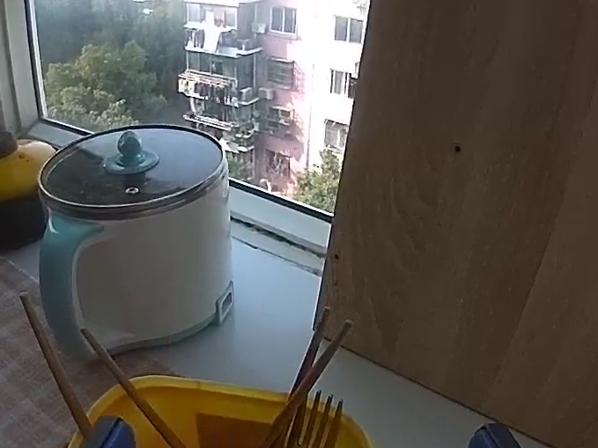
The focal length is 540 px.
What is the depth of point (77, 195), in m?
0.406
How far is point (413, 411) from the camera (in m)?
0.443
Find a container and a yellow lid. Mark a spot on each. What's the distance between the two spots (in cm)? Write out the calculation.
Container: pixel (137, 244), depth ≈ 40.9 cm
Yellow lid: pixel (5, 169), depth ≈ 56.0 cm
Difference across the image ≈ 23.9 cm
Depth difference = 56.0 - 40.9 = 15.1 cm
Total distance = √(difference across the image² + depth difference²) = √(23.9² + 15.1²) = 28.3 cm
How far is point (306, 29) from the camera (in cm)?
52.2
